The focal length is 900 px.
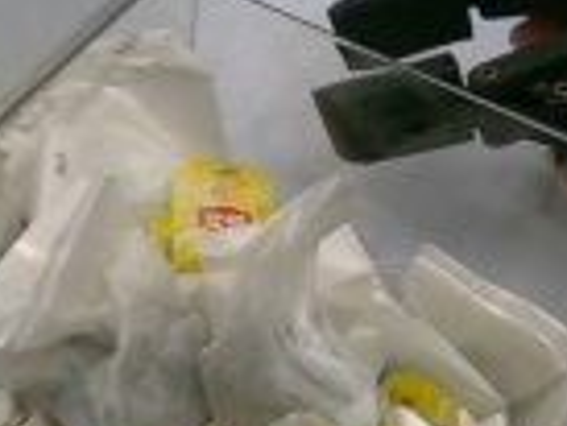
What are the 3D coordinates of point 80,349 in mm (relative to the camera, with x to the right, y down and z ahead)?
(-39, 26, 167)

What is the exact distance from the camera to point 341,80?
0.200 m

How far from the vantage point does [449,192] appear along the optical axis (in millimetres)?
210

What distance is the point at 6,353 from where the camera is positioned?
16.0cm

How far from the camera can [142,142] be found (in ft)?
0.688

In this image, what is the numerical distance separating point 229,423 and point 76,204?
52 mm

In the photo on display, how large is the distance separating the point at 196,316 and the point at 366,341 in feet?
0.127

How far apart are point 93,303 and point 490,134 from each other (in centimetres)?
9.3

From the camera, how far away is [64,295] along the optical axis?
0.161 meters

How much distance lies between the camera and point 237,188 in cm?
21.5

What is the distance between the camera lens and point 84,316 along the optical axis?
0.163m

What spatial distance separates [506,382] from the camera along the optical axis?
0.661 ft

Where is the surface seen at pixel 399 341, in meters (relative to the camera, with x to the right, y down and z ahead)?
(0.024, 0.028, 0.197)

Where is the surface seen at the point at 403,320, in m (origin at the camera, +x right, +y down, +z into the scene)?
(0.025, 0.023, 0.197)

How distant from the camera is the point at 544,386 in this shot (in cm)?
19.8
